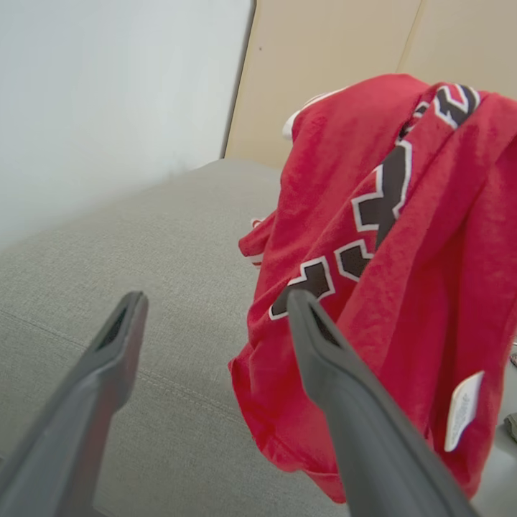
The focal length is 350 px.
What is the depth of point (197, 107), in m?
1.215
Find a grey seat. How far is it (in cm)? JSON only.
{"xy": [152, 245], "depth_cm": 50.8}
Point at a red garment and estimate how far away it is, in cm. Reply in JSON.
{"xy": [477, 178], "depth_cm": 15.9}
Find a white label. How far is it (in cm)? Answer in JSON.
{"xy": [464, 397], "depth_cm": 15.8}
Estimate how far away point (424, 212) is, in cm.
15.9
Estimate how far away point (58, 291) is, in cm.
41.2
